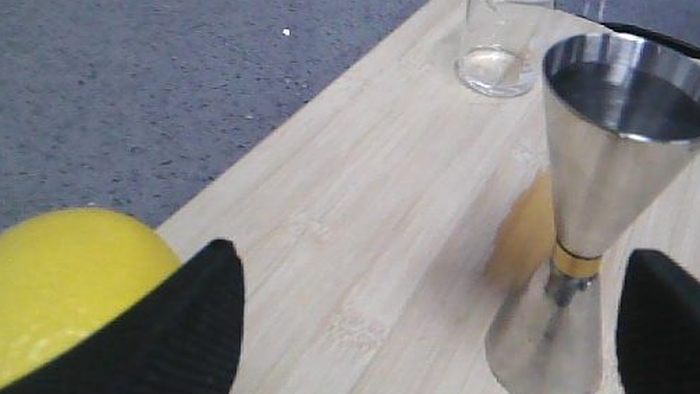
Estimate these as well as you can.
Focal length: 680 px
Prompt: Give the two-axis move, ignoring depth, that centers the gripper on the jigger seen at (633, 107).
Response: Right 2.2 in, up 0.1 in.

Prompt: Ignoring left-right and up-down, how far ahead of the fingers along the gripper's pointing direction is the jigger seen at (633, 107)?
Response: 3.1 in.

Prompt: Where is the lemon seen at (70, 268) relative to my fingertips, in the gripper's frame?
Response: Left 3.6 in, down 1.2 in, forward 2.1 in.

